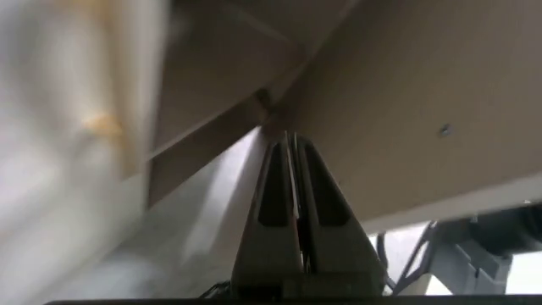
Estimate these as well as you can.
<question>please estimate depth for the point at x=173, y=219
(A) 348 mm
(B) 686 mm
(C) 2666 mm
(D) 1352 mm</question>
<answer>B</answer>
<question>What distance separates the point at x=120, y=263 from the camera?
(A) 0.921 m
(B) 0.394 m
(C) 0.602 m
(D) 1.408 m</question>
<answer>C</answer>
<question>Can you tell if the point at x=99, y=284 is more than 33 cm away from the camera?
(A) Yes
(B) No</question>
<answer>A</answer>
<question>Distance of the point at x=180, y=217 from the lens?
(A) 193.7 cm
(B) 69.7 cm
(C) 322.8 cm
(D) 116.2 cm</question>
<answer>B</answer>
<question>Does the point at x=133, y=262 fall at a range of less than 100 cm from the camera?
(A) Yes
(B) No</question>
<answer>A</answer>
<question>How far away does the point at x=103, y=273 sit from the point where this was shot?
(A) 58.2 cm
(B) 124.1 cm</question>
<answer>A</answer>
